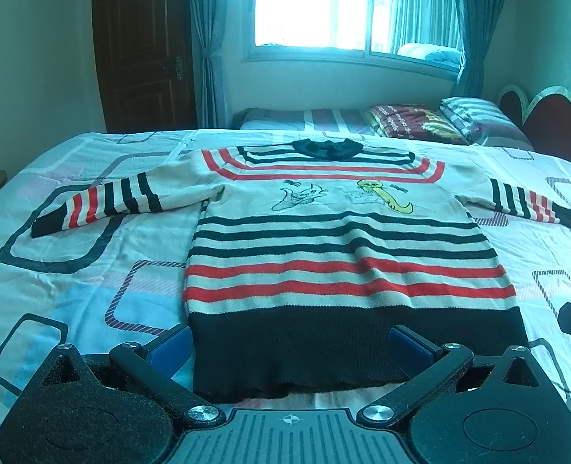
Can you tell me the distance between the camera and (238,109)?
6.612ft

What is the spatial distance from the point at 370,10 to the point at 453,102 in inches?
35.18

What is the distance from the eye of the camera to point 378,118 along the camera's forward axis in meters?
1.63

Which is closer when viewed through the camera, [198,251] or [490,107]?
[198,251]

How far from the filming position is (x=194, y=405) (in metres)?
0.06

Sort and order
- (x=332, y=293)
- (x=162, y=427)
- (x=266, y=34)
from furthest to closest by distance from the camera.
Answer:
(x=266, y=34) > (x=332, y=293) > (x=162, y=427)

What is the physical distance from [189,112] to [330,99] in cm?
104.1

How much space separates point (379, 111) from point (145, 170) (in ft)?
5.05

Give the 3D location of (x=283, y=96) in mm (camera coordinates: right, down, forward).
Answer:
(-18, -982, 1985)

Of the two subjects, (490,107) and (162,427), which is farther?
(490,107)

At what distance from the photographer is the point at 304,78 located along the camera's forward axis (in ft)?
6.29

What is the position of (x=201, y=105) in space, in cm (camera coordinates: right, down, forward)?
(-60.4, -91.7, 193.8)

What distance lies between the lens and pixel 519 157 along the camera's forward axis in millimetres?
699

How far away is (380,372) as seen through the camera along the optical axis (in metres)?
0.25

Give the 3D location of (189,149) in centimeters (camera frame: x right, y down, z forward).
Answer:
(-23.3, -20.3, 67.6)

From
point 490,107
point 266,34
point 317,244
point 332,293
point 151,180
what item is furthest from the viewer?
point 266,34

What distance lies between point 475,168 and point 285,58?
170.4 cm

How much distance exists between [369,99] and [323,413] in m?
2.27

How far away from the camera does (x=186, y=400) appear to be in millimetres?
65

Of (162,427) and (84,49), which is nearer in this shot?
(162,427)

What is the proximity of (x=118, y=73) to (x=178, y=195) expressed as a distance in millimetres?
2105

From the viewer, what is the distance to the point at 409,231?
1.382ft

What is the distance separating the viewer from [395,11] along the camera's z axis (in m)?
2.42
